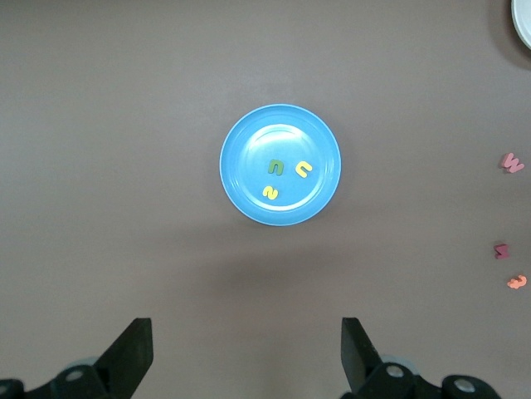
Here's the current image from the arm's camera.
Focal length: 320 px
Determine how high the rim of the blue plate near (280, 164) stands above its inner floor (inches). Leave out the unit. 0.7
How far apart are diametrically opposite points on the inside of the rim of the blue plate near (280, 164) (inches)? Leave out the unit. 7.4
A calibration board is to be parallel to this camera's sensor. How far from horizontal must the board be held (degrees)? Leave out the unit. 8
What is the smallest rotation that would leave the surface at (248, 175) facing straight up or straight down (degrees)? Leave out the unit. 6
